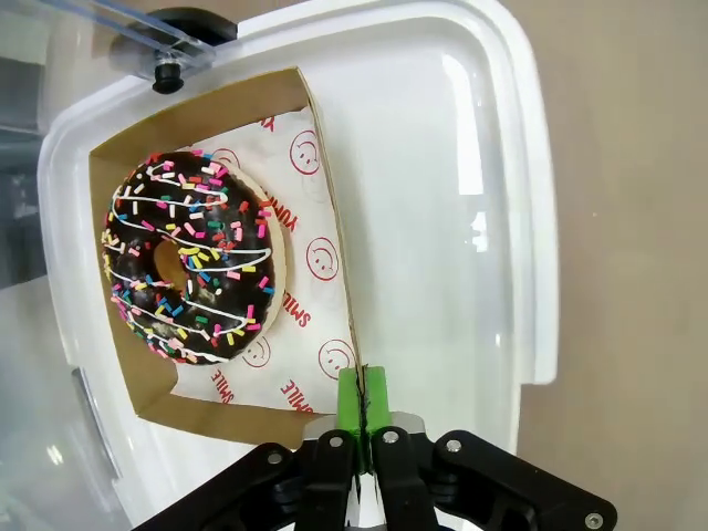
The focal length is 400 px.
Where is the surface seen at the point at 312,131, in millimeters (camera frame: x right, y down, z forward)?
(-18, -63, 172)

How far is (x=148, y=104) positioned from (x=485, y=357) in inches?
8.79

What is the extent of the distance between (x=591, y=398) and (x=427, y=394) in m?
0.088

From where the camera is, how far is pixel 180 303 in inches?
6.03

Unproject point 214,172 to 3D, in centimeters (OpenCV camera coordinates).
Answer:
(-5.2, -3.7, 14.1)

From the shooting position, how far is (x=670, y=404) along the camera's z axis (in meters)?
0.162

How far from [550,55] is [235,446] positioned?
0.912 ft

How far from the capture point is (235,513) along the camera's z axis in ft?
0.261

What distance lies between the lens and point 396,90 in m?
0.166

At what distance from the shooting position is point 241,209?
141mm

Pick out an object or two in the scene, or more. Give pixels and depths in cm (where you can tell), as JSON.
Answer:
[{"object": "sprinkled donut", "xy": [194, 260], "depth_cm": 14.3}, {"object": "carton", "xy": [333, 254]}]

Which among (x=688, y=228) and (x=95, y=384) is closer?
(x=688, y=228)

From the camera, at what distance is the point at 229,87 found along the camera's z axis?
0.504 feet

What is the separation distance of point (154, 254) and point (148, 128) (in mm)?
70

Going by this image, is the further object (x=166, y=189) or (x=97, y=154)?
(x=97, y=154)

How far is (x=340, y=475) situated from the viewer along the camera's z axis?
89mm

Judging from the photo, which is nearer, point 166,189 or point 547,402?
point 166,189

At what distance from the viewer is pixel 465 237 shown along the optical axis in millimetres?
171
